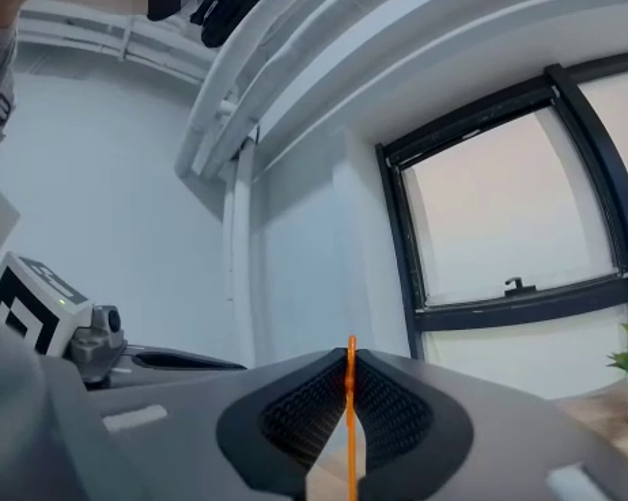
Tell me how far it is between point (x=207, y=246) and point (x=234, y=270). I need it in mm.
525 millimeters
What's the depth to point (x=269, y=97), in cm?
82.0 centimeters
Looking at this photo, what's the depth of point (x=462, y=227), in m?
0.674 meters
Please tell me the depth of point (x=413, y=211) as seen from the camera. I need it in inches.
33.3 inches
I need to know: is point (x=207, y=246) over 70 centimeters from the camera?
yes
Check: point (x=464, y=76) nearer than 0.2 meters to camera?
no
